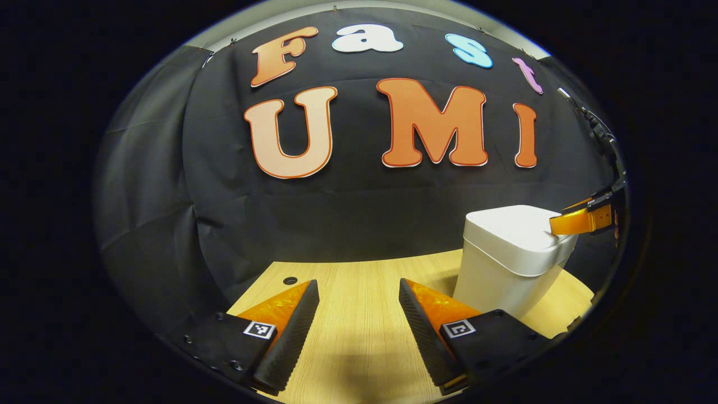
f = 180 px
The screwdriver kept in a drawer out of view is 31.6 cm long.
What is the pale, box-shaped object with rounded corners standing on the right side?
It is a white bin with a lid.
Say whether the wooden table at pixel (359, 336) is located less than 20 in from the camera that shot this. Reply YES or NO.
YES
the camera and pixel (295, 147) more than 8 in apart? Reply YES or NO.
YES
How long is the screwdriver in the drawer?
31.6 cm
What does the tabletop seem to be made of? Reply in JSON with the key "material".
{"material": "wood"}
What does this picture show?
A fisheye view shows a gripper's two black and orange fingers over a light wood-look table with a white bin on it, in front of a black cloth backdrop with colorful letters spelling "Fast UMI".
